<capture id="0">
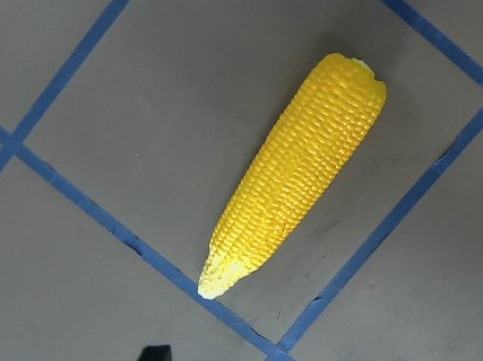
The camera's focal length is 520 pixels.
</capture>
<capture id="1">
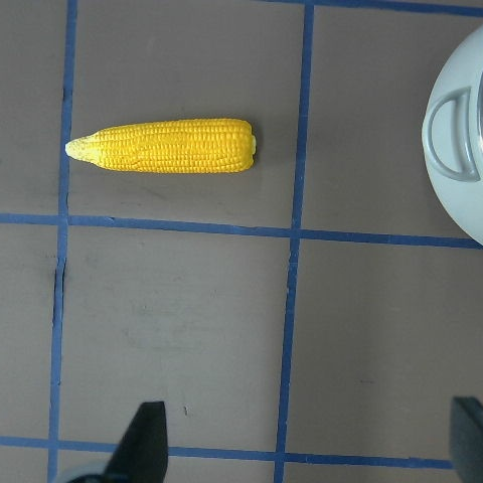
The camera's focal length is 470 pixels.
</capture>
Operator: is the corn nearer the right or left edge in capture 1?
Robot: left
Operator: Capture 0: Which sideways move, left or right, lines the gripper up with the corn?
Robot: right
